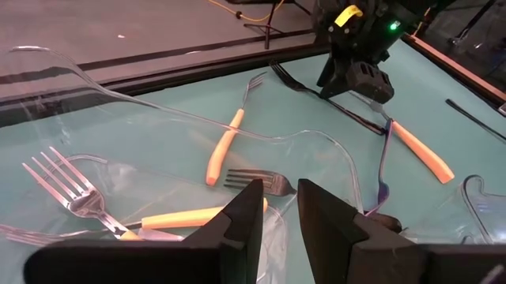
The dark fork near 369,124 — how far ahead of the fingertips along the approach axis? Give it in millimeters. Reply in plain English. The forward offset of the dark fork near 369,124 from the gripper's fingertips along the tool axis is 283 mm.
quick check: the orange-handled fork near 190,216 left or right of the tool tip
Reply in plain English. From the hand's current position, the orange-handled fork near 190,216 is to the left.
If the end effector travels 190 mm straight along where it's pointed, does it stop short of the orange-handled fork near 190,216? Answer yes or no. No.
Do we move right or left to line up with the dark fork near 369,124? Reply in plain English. In this image, the dark fork near 369,124 sits on the gripper's right.
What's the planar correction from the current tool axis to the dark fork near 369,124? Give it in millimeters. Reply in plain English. The sideways and vertical offset from the gripper's axis to the dark fork near 369,124 is 164 mm to the right and 48 mm down.
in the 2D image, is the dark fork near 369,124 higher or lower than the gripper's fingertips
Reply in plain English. In the 2D image, the dark fork near 369,124 appears higher than the gripper's fingertips.
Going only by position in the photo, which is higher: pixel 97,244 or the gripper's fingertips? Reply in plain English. In the photo, the gripper's fingertips appear higher than pixel 97,244.
